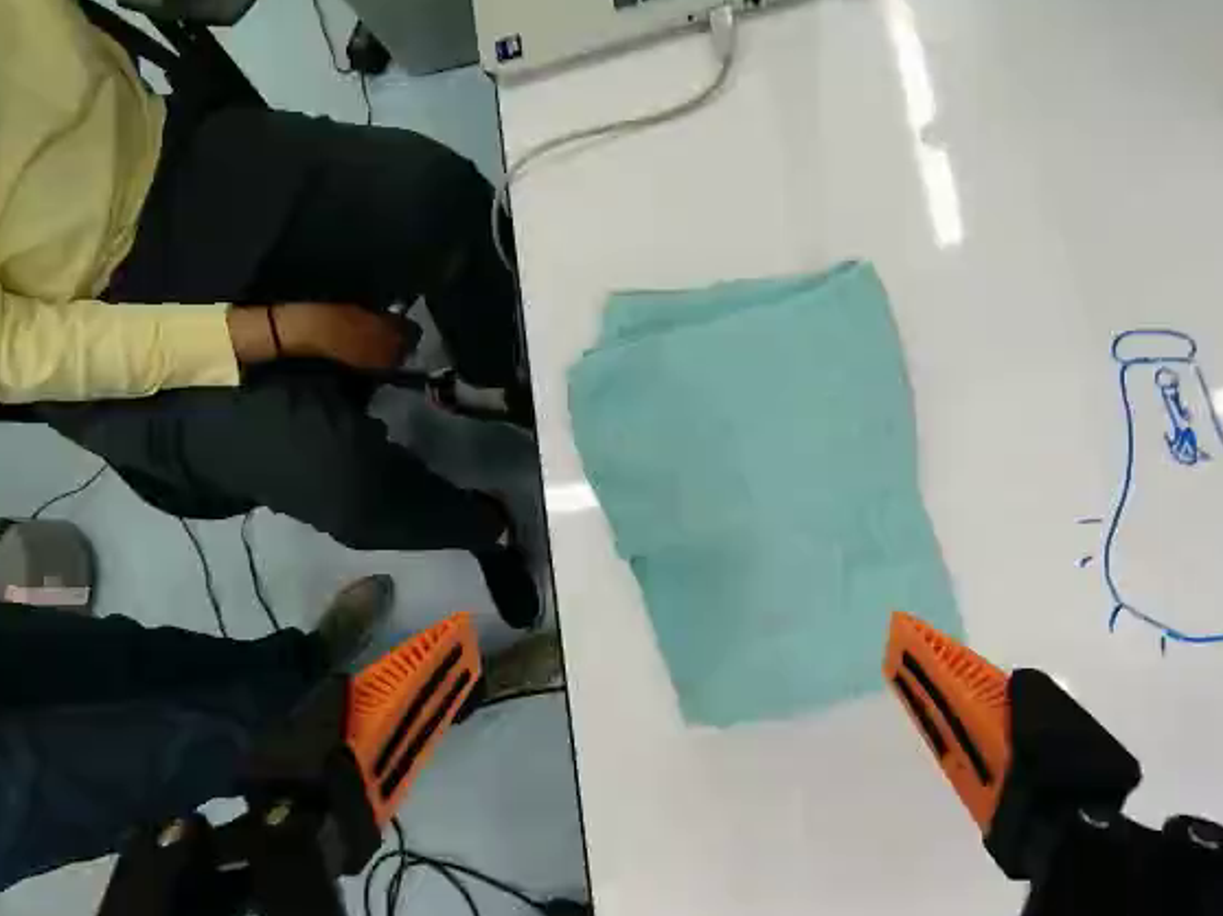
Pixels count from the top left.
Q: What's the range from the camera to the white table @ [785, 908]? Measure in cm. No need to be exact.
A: It's 27cm away.
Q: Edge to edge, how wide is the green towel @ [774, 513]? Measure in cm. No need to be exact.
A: About 17cm, judging by the image.
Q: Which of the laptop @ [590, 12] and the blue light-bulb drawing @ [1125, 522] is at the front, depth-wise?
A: That would be the blue light-bulb drawing.
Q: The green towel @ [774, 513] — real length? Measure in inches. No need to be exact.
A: Maybe 10in.
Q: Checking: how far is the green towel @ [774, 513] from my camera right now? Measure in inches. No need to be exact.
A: It's roughly 11in from the lens.
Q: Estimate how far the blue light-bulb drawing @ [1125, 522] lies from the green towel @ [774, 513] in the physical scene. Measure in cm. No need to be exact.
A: Roughly 18cm in a straight line.
